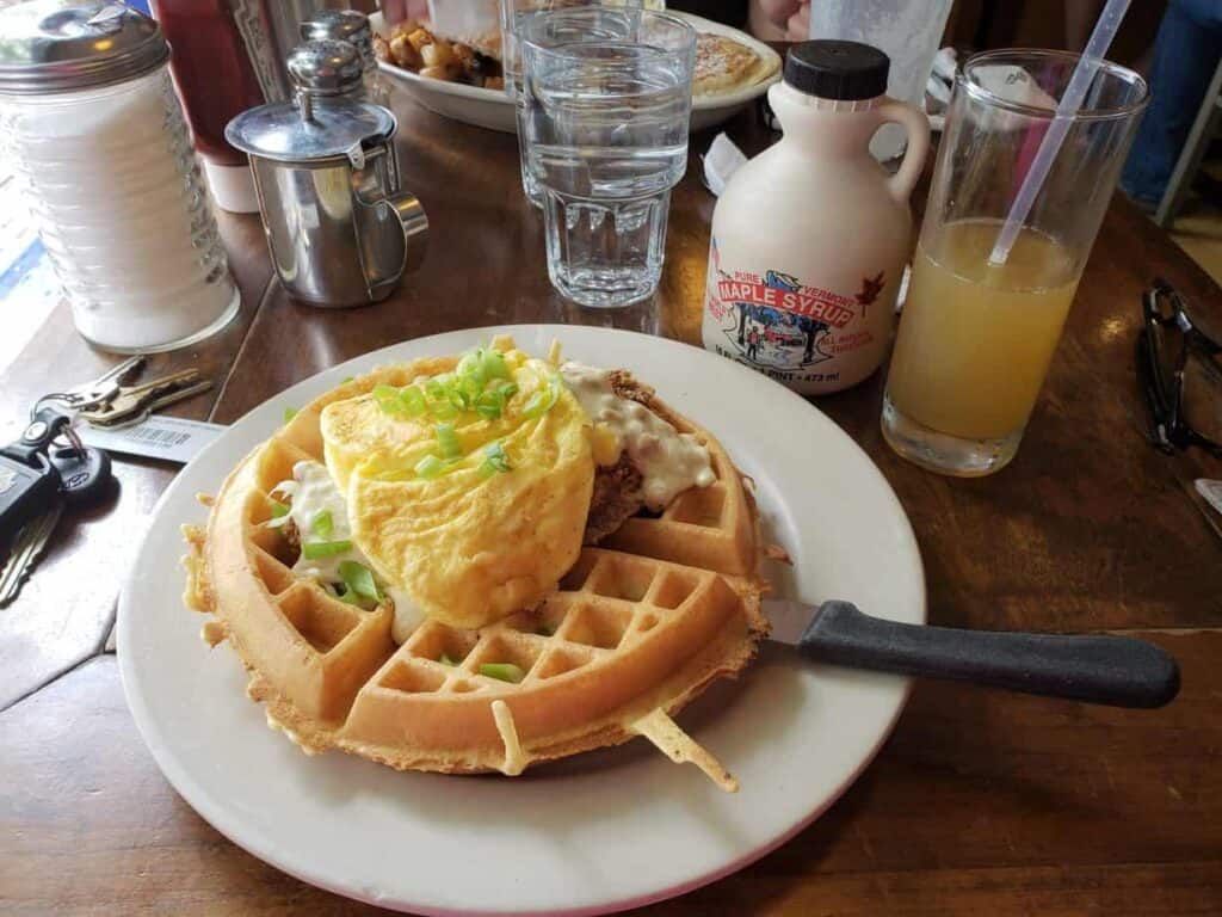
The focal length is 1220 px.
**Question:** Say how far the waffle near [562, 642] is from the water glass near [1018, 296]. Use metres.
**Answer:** 0.211 metres

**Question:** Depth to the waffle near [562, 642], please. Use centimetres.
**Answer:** 37.8 centimetres

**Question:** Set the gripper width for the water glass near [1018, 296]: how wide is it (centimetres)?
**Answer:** 6.1 centimetres

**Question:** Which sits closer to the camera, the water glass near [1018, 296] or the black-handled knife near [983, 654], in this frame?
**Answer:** the black-handled knife

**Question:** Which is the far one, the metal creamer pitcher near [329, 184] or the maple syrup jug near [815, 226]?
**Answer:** the metal creamer pitcher

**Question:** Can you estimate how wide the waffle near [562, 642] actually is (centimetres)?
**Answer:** 17.7 centimetres

